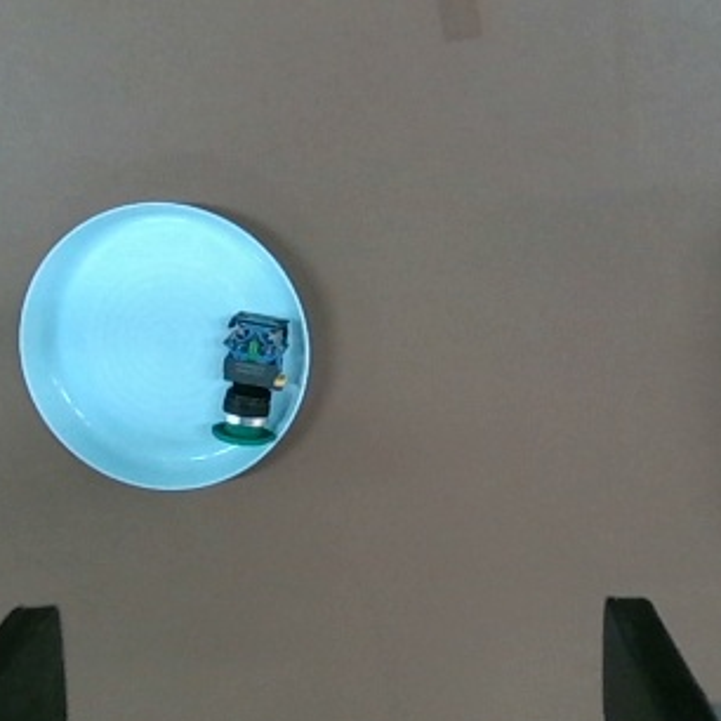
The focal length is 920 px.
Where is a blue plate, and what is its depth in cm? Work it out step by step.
Pixel: (130, 307)
Edges: (20, 346), (307, 346)
Apparent span = 307 − 20 = 287 px
Real span ≈ 18.2 cm
Distance from the camera = focal length × real span ÷ apparent span = 920 × 18.2 ÷ 287 = 58.3 cm
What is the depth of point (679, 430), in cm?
58.1
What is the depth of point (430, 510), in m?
0.60
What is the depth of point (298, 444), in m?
0.60
